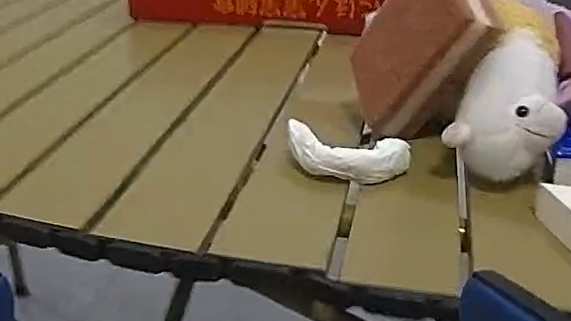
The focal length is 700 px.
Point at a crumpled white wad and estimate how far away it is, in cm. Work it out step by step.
Pixel: (347, 154)
Edge pixels: (287, 144), (408, 168)
Size in the image = sqrt((408 - 287)^2 + (168 - 144)^2) = 123 px
Physical size: about 6.8 cm
Distance from the camera = focal length * physical size / size in the image = 700 * 6.8 / 123 = 38.7 cm
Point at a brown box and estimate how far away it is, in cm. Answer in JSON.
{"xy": [425, 46], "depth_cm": 38.9}
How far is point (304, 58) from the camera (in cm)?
57.7
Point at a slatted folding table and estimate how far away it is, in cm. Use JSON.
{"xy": [77, 135], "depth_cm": 43.4}
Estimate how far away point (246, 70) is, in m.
0.55
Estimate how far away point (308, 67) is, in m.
0.56
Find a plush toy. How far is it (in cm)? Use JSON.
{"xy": [509, 95], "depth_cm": 35.4}
